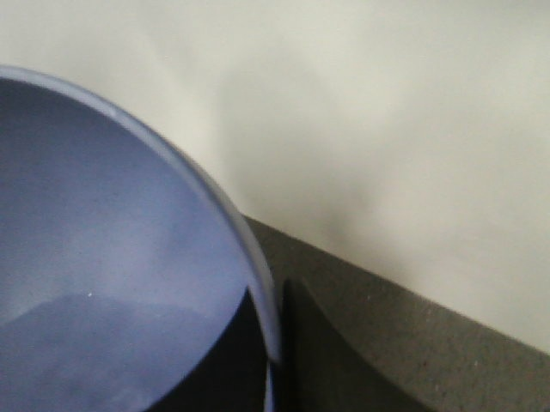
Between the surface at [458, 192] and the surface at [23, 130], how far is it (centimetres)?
28.7 cm.
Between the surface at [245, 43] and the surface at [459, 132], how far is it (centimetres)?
17.5 cm.
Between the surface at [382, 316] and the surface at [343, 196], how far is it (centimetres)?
11.0 cm.
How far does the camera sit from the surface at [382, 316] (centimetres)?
34.7 cm.
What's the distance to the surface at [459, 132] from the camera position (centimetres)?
28.9 cm.
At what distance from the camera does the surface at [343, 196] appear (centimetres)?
39.0 cm.
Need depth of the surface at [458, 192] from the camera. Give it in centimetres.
32.0 cm.
